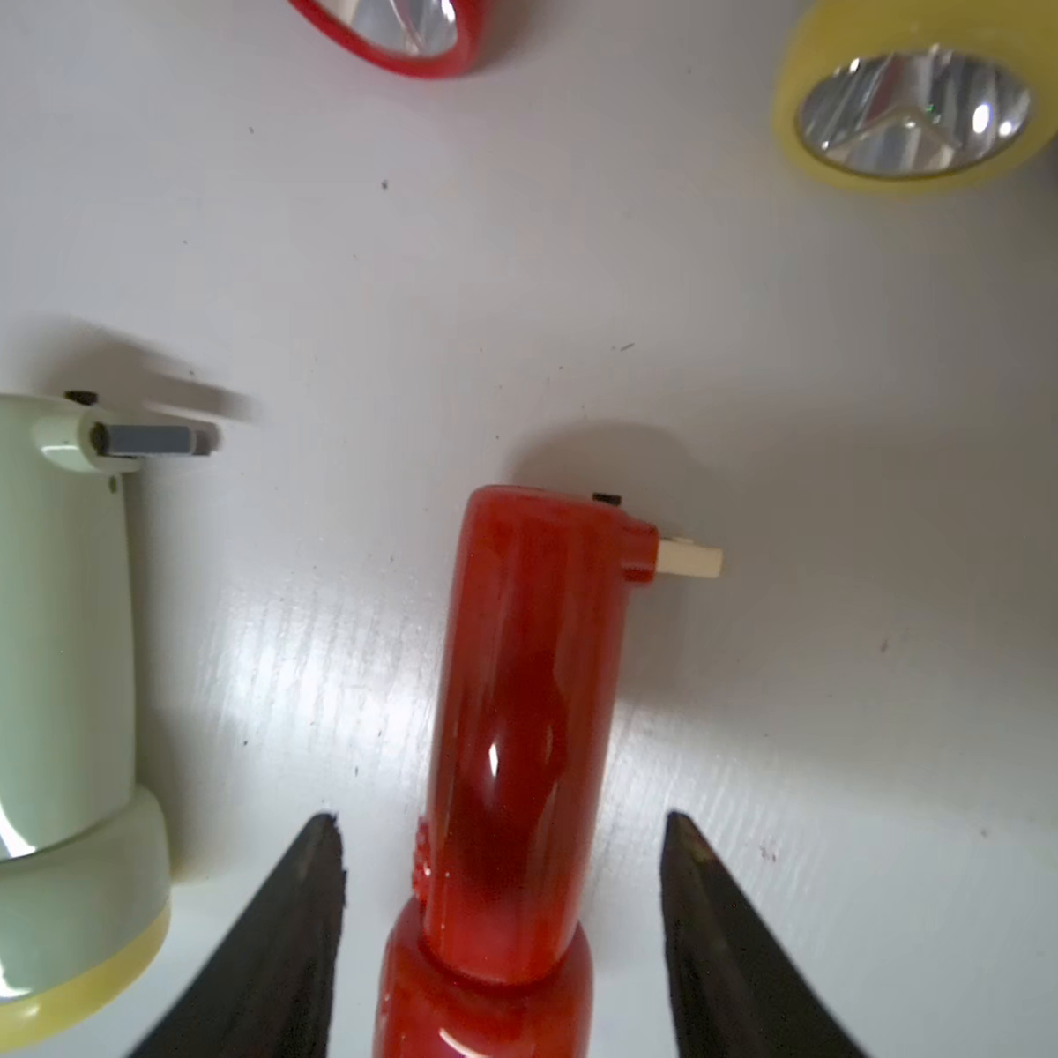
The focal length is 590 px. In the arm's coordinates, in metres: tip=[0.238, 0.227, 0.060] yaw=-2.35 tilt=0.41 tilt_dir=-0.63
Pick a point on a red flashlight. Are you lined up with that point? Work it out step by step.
Red flashlight: pixel (489, 960)
Going straight down, the gripper lands at: (509, 808)
Gap right in the picture ≈ -0.003 m
Gap up in the picture ≈ -0.028 m
Picture right, in the arm's axes = (cos(yaw), sin(yaw)) = (cos(-2.35), sin(-2.35)) = (-0.703, -0.711)
Picture up, in the arm's axes = (-sin(yaw), cos(yaw)) = (0.711, -0.703)
Move = gap right × picture right + gap up × picture up = -0.003 × (-0.703, -0.711) + (-0.028) × (0.711, -0.703) = (-0.018, 0.022) m
New position = tip + move = (0.238, 0.227) + (-0.018, 0.022) = (0.220, 0.249) m
Length of the move = √((-0.018)² + 0.022²) = 0.028 m
Lined up (within 0.02 m)? 0.028 ≥ 0.02, so no
